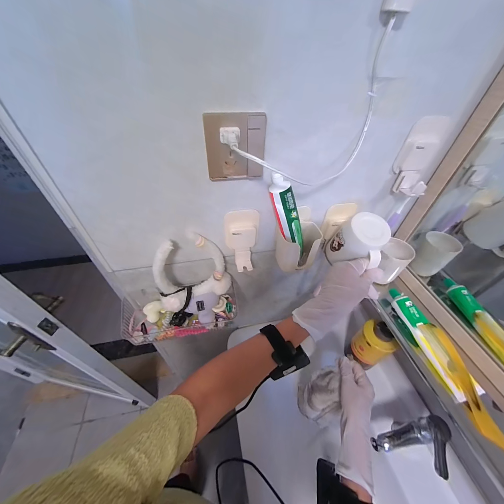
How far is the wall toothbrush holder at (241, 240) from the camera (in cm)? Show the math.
Edge pixels: (241, 210), (241, 272)
Physical size ≈ 12.3 cm
Size in the image = 272 - 210 = 62 px
Focal length ≈ 220 px
Depth = focal length * physical size / size in the image = 220 * 12.3 / 62 = 43.6 cm
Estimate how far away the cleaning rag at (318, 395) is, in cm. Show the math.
Edge pixels: (318, 370), (318, 421)
Physical size ≈ 12.1 cm
Size in the image = 421 - 370 = 51 px
Depth = focal length * physical size / size in the image = 220 * 12.1 / 51 = 52.2 cm
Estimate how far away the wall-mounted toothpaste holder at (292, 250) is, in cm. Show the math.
Edge pixels: (301, 221), (301, 269)
Physical size ≈ 9.8 cm
Size in the image = 269 - 221 = 48 px
Depth = focal length * physical size / size in the image = 220 * 9.8 / 48 = 44.9 cm
